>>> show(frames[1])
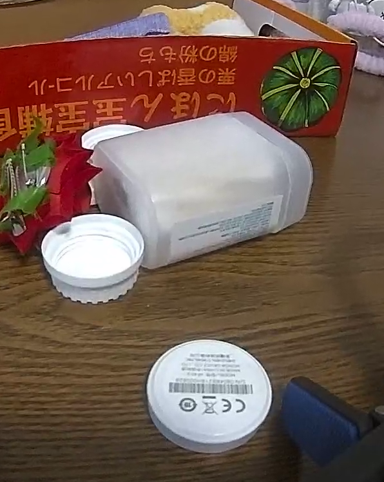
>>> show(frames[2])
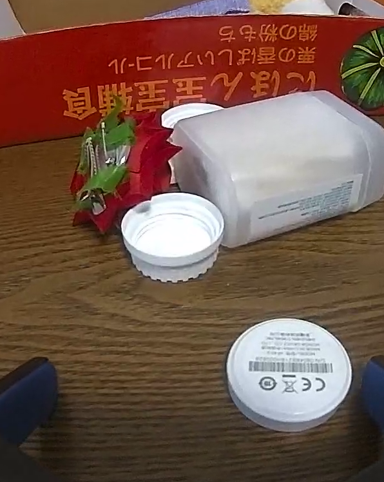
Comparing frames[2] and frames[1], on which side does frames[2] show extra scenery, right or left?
left
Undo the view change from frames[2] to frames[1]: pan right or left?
left
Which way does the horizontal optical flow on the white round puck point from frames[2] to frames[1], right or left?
left
